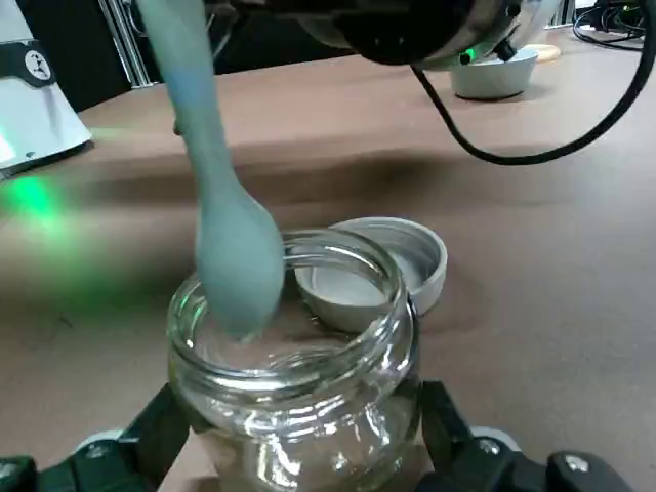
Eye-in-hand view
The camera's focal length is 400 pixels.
(1) Find which of the surface at (170, 293) and the surface at (173, 223) lies farther from the camera.
Solution: The surface at (173, 223)
(2) Find which of the surface at (296, 46) and the surface at (444, 151) lies farther from the camera.
Solution: The surface at (296, 46)
(3) Find which of the surface at (329, 147) and the surface at (509, 311) lies farther from the camera.
Solution: The surface at (329, 147)
